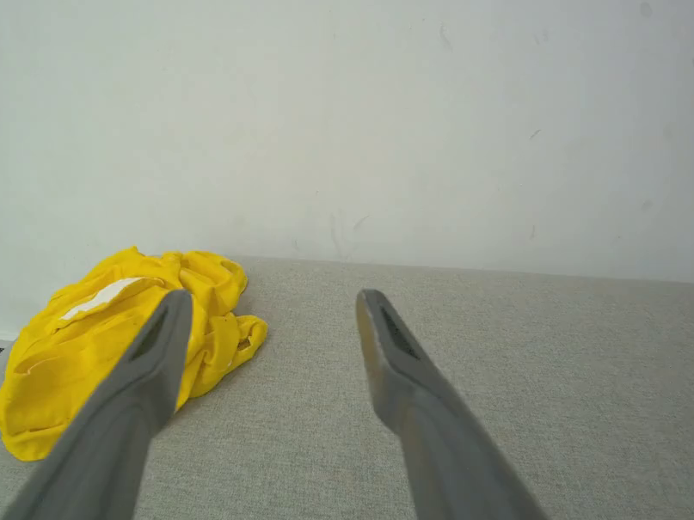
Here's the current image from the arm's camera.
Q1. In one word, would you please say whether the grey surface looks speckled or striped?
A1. Speckled

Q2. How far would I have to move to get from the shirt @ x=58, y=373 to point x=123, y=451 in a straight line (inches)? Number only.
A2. 9.2

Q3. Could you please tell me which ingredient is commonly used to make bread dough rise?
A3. Yeast

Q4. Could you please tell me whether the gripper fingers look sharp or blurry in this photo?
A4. The gripper fingers look somewhat blurry and out of focus.

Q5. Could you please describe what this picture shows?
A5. A crumpled yellow piece of fabric with a white patch lies on a grey textured surface in front of a pale wall, with two gripper fingers reaching in from the bottom.

